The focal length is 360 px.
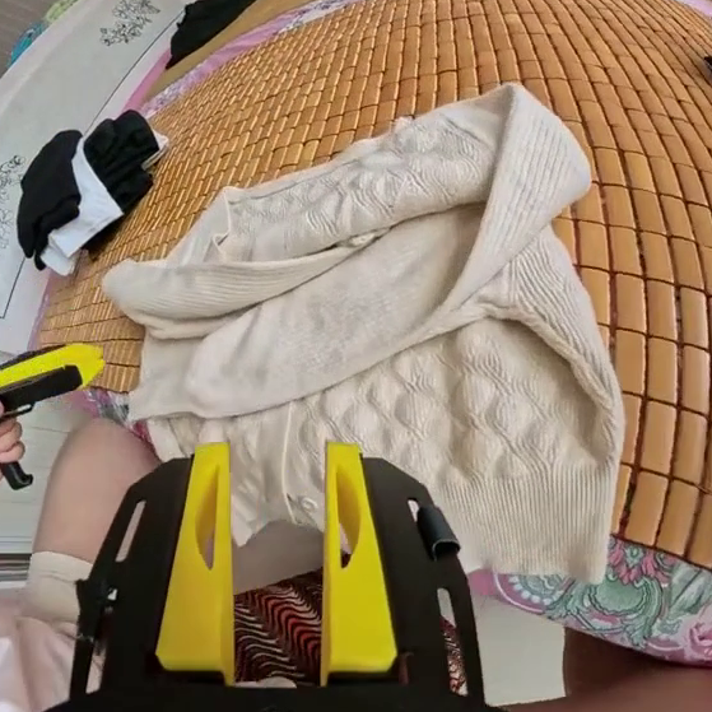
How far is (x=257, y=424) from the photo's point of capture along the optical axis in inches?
12.35

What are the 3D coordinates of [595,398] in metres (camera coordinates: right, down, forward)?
(0.148, 0.017, 0.198)

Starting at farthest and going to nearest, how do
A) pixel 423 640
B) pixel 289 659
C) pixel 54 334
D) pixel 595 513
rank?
pixel 54 334, pixel 289 659, pixel 595 513, pixel 423 640

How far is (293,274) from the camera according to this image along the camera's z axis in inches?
13.45

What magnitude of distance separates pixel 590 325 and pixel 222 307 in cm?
33.4

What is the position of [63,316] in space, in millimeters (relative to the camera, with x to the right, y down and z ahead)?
(-746, -148, 742)

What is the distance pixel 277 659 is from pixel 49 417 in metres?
1.449

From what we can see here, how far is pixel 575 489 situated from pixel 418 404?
0.121 meters

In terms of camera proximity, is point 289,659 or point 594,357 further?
point 289,659

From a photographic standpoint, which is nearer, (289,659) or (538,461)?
(538,461)

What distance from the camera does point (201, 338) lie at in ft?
1.310

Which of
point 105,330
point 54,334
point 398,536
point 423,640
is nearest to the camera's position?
point 423,640

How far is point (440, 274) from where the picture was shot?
0.919 ft

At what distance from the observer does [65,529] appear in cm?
29.7

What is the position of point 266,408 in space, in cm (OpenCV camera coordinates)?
(-8.0, 4.6, 31.2)

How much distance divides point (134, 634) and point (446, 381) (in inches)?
9.38

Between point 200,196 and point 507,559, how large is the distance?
62.7 cm

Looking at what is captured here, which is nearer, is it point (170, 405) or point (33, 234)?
point (170, 405)

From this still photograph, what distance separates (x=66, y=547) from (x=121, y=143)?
746 mm

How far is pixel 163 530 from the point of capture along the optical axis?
69 mm

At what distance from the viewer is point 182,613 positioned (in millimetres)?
51

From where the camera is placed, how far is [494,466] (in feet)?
0.727

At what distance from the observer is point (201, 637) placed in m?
0.047
